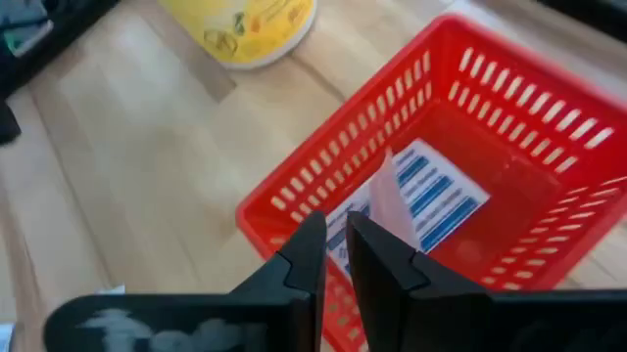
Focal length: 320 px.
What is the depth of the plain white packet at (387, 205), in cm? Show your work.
True size ≈ 2.1 cm
Edges: (369, 211), (404, 200)
Apparent size = √((404 - 369)² + (211 - 200)²) = 37 px
Distance from the camera = focal length · true size / apparent size = 320 · 2.1 / 37 = 18.2 cm
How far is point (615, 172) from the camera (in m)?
0.14
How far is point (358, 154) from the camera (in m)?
0.19
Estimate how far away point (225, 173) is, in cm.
23.3
